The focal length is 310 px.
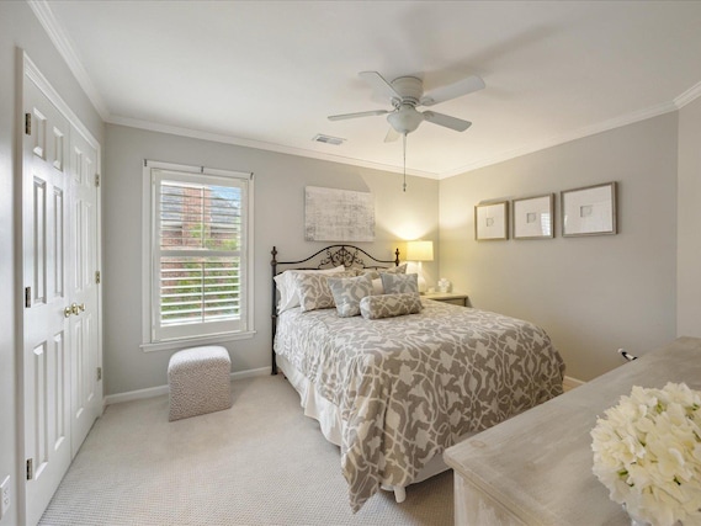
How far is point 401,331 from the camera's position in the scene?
2.22 metres

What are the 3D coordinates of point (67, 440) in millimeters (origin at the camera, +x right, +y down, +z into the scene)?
(-1783, 1123, 2071)

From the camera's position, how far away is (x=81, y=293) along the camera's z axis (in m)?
2.37

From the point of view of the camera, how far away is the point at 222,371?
113 inches

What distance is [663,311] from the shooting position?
2.55 meters

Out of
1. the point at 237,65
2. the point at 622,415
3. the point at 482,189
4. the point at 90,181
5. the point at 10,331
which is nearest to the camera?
the point at 622,415

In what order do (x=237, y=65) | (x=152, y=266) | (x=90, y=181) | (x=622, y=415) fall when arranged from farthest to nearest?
(x=152, y=266), (x=90, y=181), (x=237, y=65), (x=622, y=415)

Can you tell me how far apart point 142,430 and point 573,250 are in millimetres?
4287

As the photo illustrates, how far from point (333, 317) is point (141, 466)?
1653 mm

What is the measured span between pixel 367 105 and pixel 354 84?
1.14ft

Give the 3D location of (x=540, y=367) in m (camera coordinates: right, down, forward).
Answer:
(1.41, 0.77, 2.23)

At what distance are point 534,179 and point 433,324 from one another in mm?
2340

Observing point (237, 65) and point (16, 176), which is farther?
point (237, 65)

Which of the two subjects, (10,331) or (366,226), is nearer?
(10,331)

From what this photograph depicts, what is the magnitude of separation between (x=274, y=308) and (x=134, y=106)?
7.62ft

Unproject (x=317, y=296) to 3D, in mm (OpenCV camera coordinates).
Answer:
(-327, 340, 3207)

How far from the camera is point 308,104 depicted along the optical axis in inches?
106

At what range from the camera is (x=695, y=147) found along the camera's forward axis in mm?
2268

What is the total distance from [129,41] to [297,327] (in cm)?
231

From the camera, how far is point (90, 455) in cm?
224

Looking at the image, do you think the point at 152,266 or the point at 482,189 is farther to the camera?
the point at 482,189

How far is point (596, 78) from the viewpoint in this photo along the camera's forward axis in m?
2.17

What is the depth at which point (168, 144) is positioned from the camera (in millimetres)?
3250
